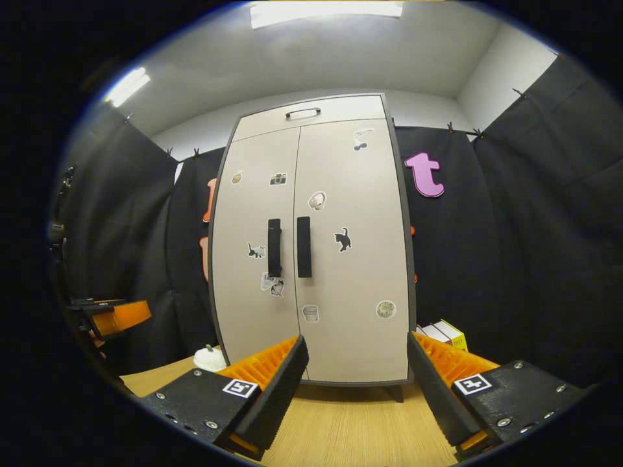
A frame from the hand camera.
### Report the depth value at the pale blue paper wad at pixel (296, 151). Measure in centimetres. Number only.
No pale blue paper wad visible.

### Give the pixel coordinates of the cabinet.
(315, 247)

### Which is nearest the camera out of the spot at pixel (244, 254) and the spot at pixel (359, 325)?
spot at pixel (359, 325)

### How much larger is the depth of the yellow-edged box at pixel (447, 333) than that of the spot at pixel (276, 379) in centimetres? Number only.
34.9

